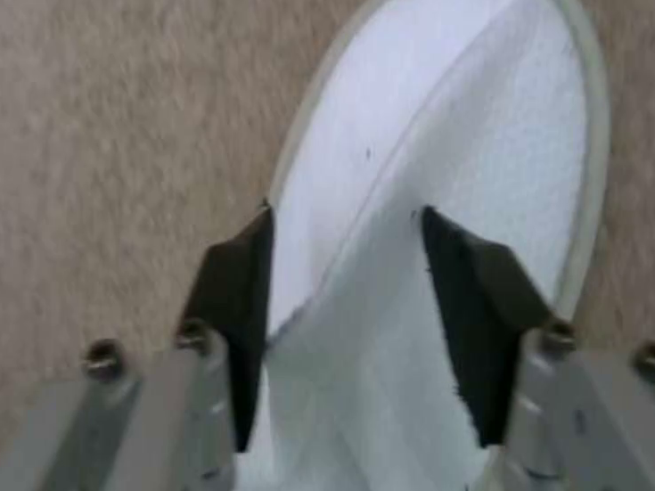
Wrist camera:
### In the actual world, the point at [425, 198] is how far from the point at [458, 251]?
About 4 cm

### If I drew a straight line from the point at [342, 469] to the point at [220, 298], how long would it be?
About 8 cm

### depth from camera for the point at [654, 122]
About 15 cm

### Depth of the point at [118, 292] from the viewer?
About 19 cm

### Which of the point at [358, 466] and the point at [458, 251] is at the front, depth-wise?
The point at [458, 251]

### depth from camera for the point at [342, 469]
About 15 cm

